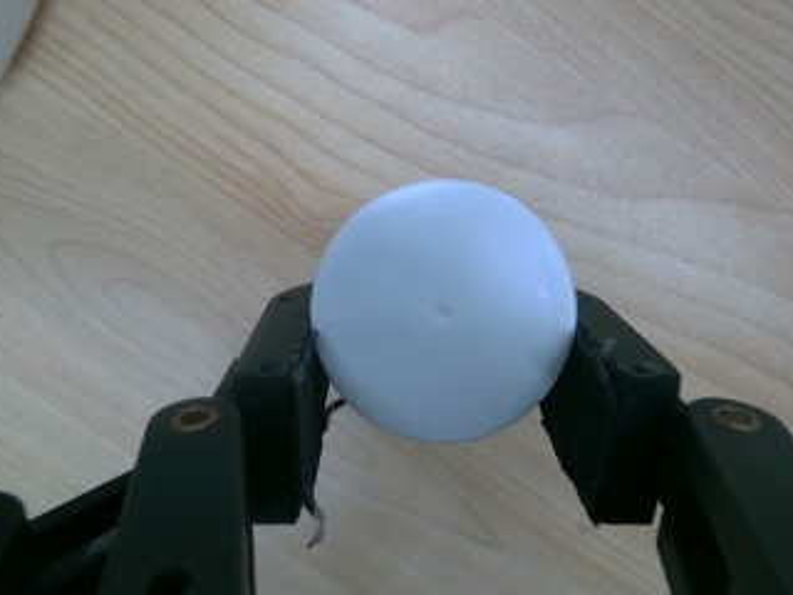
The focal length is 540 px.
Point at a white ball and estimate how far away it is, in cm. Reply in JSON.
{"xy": [444, 288], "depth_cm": 8.2}
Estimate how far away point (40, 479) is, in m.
0.183
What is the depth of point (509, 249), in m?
0.083
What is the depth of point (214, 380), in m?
0.174
